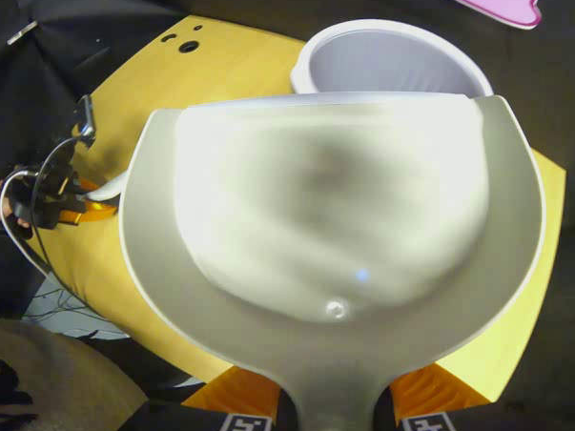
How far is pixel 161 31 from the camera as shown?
2.353 feet

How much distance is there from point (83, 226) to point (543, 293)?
939mm

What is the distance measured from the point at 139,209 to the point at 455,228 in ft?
0.543

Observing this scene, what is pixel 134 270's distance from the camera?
12.3 centimetres

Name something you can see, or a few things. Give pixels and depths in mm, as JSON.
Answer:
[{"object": "desktop", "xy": [171, 86], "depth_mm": 629}, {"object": "bin", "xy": [390, 58], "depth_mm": 377}, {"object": "grey-white dustpan", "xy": [334, 218], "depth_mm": 160}]

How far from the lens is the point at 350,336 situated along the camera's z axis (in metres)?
0.130

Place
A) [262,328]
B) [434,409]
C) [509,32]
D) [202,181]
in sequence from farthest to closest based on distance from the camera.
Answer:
[509,32] → [202,181] → [262,328] → [434,409]

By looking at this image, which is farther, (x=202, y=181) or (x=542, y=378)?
(x=542, y=378)

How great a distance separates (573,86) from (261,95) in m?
0.596

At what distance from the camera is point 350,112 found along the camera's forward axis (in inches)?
6.16

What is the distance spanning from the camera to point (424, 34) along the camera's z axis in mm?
322

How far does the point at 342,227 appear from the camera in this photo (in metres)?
0.159

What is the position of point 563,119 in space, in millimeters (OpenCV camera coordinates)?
(488, -198, 356)

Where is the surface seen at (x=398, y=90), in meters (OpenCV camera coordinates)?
(0.176, -0.235, 0.439)

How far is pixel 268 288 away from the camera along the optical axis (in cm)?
15.6

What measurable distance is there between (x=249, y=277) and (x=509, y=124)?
6.67 inches

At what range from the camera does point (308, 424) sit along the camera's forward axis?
0.079 meters

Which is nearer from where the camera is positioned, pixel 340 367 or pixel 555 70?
pixel 340 367
